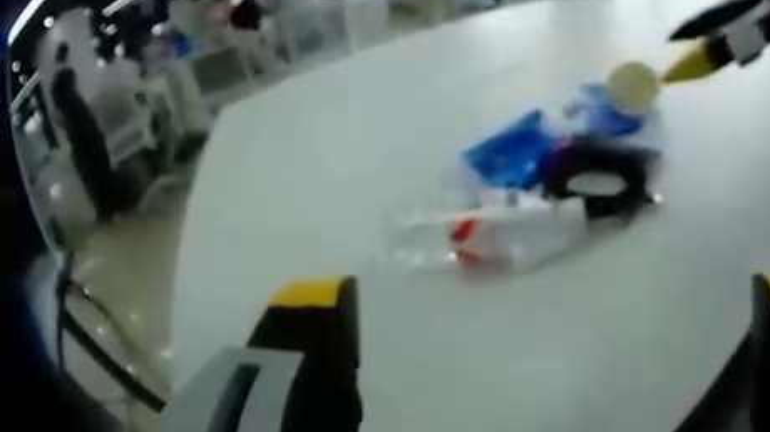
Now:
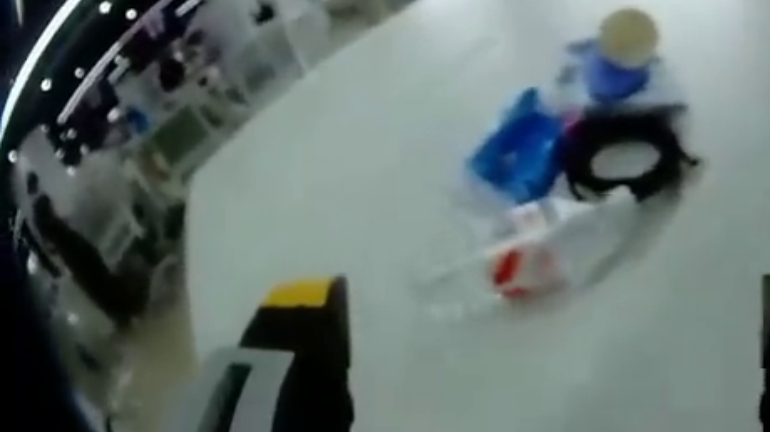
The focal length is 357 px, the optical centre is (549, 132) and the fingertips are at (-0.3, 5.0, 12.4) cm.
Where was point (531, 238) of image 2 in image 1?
[489, 214]
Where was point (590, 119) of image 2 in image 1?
[577, 146]
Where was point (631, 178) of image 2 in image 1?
[594, 195]
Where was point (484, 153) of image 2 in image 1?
[479, 150]
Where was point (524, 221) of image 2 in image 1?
[489, 200]
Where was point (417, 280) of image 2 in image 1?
[393, 230]
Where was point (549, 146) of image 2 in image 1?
[536, 159]
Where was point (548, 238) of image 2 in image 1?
[503, 218]
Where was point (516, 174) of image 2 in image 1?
[501, 173]
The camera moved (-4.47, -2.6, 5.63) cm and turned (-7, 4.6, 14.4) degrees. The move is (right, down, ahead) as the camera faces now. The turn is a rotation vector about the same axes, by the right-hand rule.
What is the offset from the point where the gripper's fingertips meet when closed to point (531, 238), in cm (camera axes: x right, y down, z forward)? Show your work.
In image 1: (489, 214)
Lens distortion: small
With the camera's turn undone = (489, 214) rotated by (7, -4.6, -14.4) degrees = (478, 186)
Disparity in x = 478 − 531 = -53 px
Pixels from centre = 478 − 549 = -71 px
Depth = (focal length × move right − pixels from centre × move ahead) ÷ disparity = (357 × (-4.47) − (-71) × 5.63) ÷ (-53) = (-1595.79 − (-399.73)) ÷ (-53) = -1196.06 ÷ (-53) = 22.6 cm
Right of the camera ≈ -1.2 cm
Down from the camera ≈ 6.9 cm
Offset = (right, down, depth) − fingertips = (-1.2, 6.9, 22.6) − (-0.3, 5.0, 12.4) = (-0.9, 1.9, 10.2) cm
Between the fingers? no
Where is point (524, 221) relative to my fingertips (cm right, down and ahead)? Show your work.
In image 1: (489, 200)
Lens distortion: small
With the camera's turn undone = (489, 200) rotated by (7, -4.6, -14.4) degrees = (474, 173)
Disparity in x = 474 − 524 = -50 px
Pixels from centre = 474 − 549 = -75 px
Depth = (focal length × move right − pixels from centre × move ahead) ÷ disparity = (357 × (-4.47) − (-75) × 5.63) ÷ (-50) = (-1595.79 − (-422.25)) ÷ (-50) = -1173.54 ÷ (-50) = 23.5 cm
Right of the camera = (x − centre x) × depth ÷ focal length = (524 − 549) × 23.5 ÷ 357 = -1.6 cm
Down from the camera = (y − centre y) × depth ÷ focal length = (221 − 132) × 23.5 ÷ 357 = 5.9 cm
Offset = (right, down, depth) − fingertips = (-1.6, 5.9, 23.5) − (-0.3, 5.0, 12.4) = (-1.3, 0.9, 11.1) cm
Between the fingers? no
